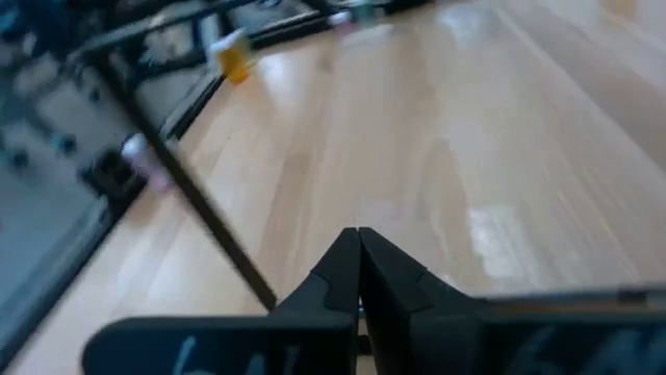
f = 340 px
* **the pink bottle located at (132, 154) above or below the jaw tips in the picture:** above
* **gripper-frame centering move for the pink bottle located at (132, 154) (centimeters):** 22.1 left, 3.6 down
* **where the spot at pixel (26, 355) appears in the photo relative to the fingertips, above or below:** below
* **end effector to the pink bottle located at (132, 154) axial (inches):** 9.8
